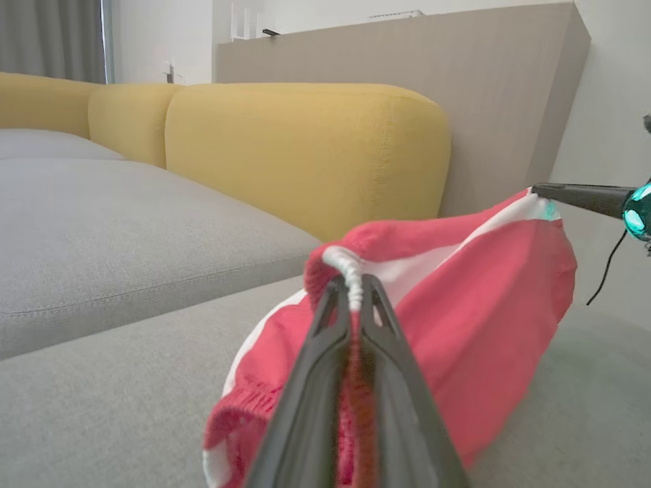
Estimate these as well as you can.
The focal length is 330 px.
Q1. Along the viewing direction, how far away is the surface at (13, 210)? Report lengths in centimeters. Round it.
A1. approx. 62 centimeters

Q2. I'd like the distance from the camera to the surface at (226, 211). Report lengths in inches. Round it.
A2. approx. 30 inches

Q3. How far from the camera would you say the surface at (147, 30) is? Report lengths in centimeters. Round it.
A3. approx. 216 centimeters

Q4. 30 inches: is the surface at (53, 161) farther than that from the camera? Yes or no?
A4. yes

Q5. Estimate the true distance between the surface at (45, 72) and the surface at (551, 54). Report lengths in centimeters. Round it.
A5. approx. 341 centimeters

